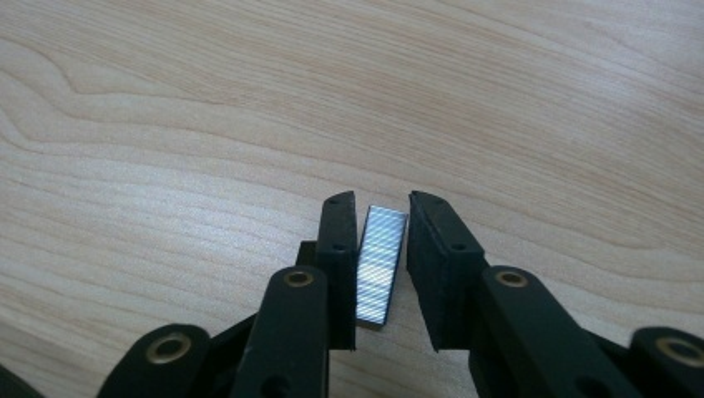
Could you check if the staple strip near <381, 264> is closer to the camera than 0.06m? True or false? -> False
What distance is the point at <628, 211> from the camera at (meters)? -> 0.121m
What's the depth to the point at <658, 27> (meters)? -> 0.153m
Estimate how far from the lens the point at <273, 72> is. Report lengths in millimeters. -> 145mm
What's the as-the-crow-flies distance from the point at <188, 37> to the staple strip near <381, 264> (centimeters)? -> 12.9cm
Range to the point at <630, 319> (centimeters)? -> 10.8cm
